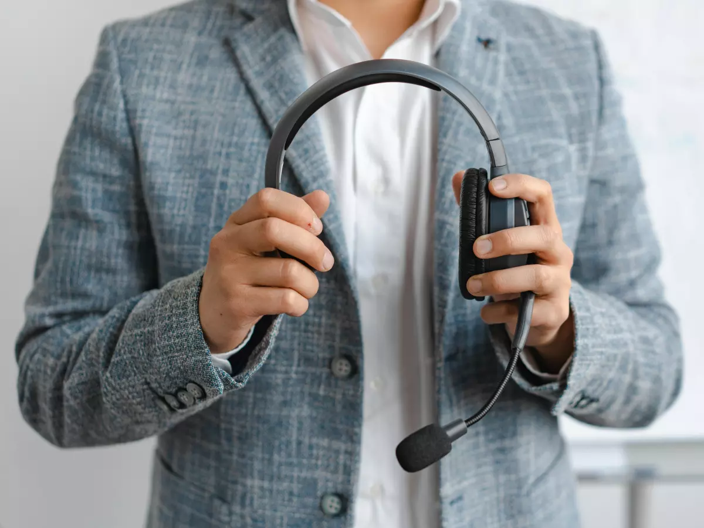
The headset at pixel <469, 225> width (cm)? 17.9 centimetres.
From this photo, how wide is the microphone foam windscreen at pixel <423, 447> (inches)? 1.0 inches.
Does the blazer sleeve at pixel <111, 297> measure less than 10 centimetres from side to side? No.
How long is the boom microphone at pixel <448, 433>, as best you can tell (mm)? 150 millimetres.
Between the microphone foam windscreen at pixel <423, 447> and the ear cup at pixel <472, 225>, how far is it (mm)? 158 millimetres.
